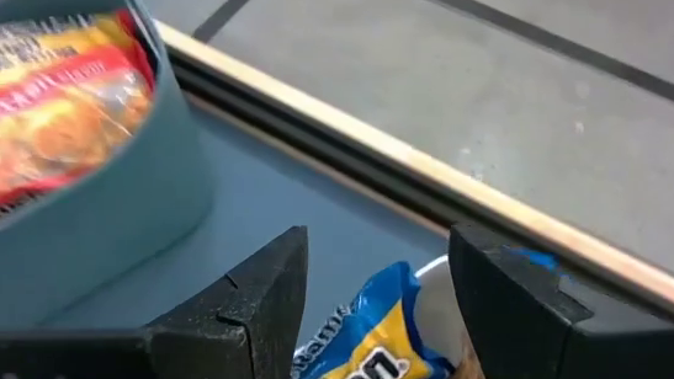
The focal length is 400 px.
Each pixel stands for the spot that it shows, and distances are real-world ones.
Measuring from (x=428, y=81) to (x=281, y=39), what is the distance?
529mm

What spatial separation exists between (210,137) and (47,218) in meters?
0.144

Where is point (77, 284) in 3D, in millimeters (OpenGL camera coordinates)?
(-136, -50, -215)

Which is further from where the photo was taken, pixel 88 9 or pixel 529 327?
pixel 88 9

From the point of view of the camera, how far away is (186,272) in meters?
0.249

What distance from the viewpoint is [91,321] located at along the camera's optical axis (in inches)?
9.39

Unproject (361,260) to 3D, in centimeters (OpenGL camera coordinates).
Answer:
(1.5, -4.3, -24.9)

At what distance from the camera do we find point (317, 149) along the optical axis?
0.265m

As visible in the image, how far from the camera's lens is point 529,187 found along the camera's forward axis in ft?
3.774

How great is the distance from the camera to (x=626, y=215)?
110.6cm

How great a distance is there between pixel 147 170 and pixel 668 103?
5.242 ft

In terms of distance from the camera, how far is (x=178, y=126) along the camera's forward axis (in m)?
0.179

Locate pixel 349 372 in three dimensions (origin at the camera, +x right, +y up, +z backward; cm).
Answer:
(0.4, -6.0, -13.2)

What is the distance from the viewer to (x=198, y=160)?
21.8cm

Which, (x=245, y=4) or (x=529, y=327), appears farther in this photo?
(x=245, y=4)

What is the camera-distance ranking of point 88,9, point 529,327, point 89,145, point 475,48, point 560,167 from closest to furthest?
point 529,327, point 89,145, point 88,9, point 560,167, point 475,48

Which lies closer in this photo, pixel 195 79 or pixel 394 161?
pixel 394 161

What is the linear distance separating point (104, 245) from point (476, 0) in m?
1.568

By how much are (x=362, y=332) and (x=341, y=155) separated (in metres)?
0.145

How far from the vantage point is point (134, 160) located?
16.1 centimetres

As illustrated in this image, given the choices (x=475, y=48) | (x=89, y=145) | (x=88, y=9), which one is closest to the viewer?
(x=89, y=145)

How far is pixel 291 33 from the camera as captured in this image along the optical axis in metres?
1.405

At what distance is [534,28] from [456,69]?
347mm
